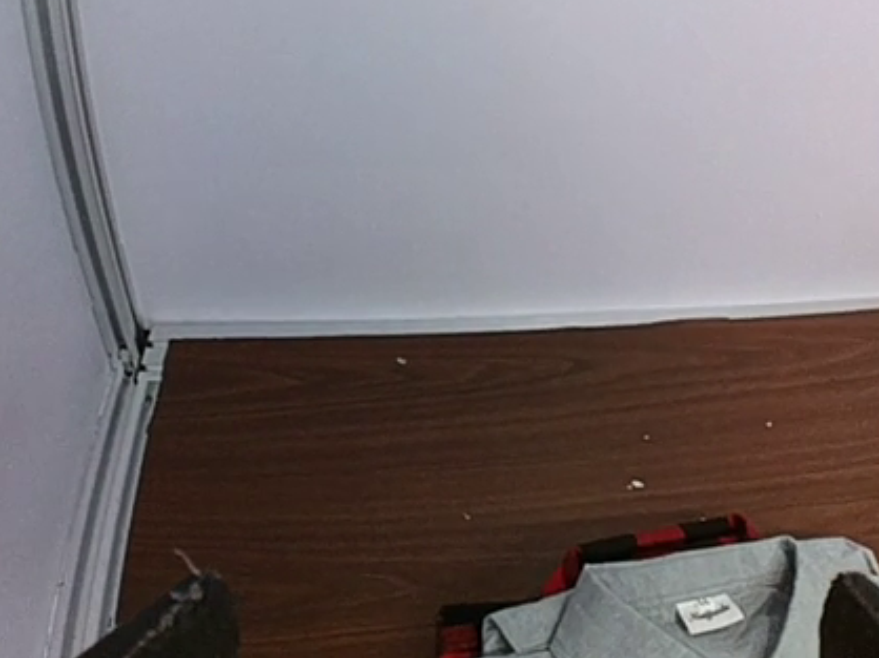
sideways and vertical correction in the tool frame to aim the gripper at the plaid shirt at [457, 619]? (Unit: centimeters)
Left 4.0 cm and down 26.4 cm.
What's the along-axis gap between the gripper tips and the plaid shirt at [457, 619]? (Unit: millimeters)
195 mm.
